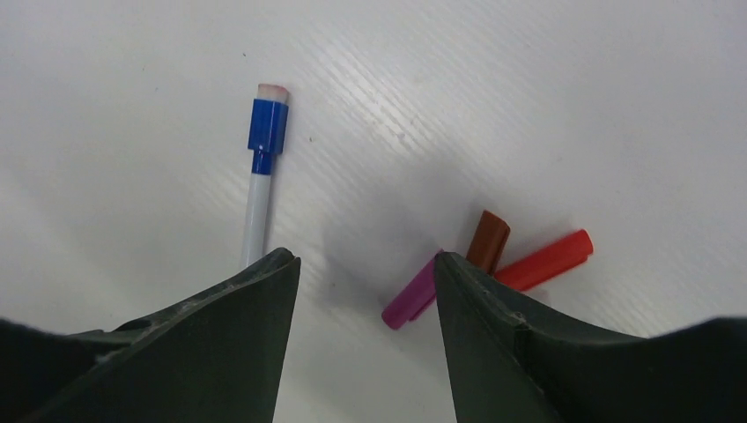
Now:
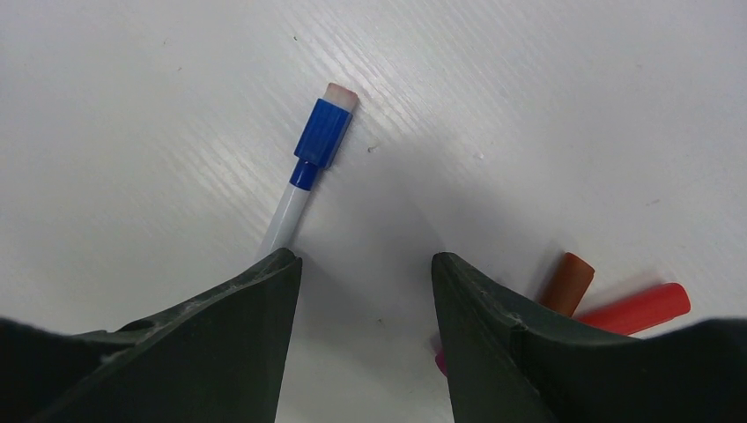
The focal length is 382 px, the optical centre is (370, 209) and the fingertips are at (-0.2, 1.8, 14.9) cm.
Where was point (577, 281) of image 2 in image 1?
[496, 238]
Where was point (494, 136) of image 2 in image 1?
[413, 117]
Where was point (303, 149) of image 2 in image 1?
[253, 142]
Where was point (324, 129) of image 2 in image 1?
[266, 123]
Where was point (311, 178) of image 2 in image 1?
[268, 163]
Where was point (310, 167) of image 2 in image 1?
[265, 155]
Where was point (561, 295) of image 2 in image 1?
[484, 250]
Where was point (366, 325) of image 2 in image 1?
[320, 289]
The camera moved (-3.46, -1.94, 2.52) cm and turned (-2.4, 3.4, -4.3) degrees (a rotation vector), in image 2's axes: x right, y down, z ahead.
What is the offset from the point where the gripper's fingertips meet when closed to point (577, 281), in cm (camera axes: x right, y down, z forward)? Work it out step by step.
Match in image 1: (496, 238)
Lens distortion: small
Corrected for the turn = (496, 238) rotated by (2.4, -3.4, 4.3) degrees = (469, 230)
Disparity in x = 469 − 577 = -108 px
Pixels from centre = 469 − 370 = 99 px
Depth = (focal length × move right − pixels from centre × move ahead) / disparity = (382 × (-3.46) − 99 × 2.52) / (-108) = (-1321.72 − 249.48) / (-108) = -1571.2 / (-108) = 14.5 cm
Right of the camera = (x − centre x) × depth / focal length = (577 − 370) × 14.5 / 382 = 7.9 cm
Down from the camera = (y − centre y) × depth / focal length = (281 − 209) × 14.5 / 382 = 2.7 cm
From the fingertips = (right, down, depth) − fingertips = (7.9, 2.7, 14.5) − (-0.2, 1.8, 14.9) = (8.1, 0.9, -0.4) cm
Would closing now pinch that exact spot? no
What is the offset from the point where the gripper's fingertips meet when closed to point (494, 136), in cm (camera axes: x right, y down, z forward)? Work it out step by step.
Match in image 1: (413, 117)
Lens distortion: small
Corrected for the turn = (413, 117) rotated by (2.4, -3.4, 4.3) degrees = (398, 103)
Disparity in x = 398 − 494 = -96 px
Pixels from centre = 398 − 370 = 28 px
Depth = (focal length × move right − pixels from centre × move ahead) / disparity = (382 × (-3.46) − 28 × 2.52) / (-96) = (-1321.72 − 70.56) / (-96) = -1392.28 / (-96) = 14.5 cm
Right of the camera = (x − centre x) × depth / focal length = (494 − 370) × 14.5 / 382 = 4.7 cm
Down from the camera = (y − centre y) × depth / focal length = (136 − 209) × 14.5 / 382 = -2.8 cm
From the fingertips = (right, down, depth) − fingertips = (4.7, -2.8, 14.5) − (-0.2, 1.8, 14.9) = (4.9, -4.6, -0.4) cm
Would closing now pinch that exact spot? no
